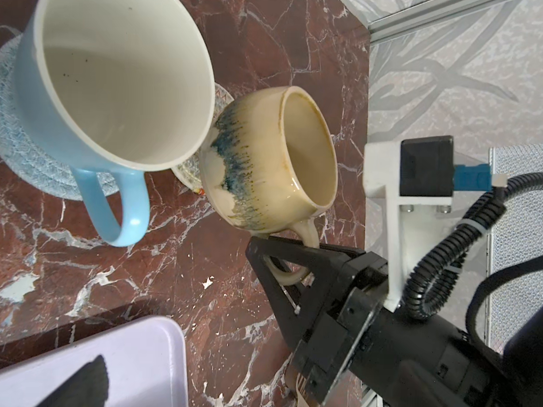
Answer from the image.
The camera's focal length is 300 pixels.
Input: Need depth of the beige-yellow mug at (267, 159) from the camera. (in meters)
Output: 0.186 m from the camera.
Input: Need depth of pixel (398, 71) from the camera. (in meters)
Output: 0.653 m from the camera.
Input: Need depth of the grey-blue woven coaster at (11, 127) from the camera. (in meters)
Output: 0.172 m from the camera.
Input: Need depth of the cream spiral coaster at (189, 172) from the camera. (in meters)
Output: 0.273 m from the camera.
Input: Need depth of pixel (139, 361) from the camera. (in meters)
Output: 0.241 m from the camera.
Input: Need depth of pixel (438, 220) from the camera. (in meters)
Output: 0.170 m from the camera.
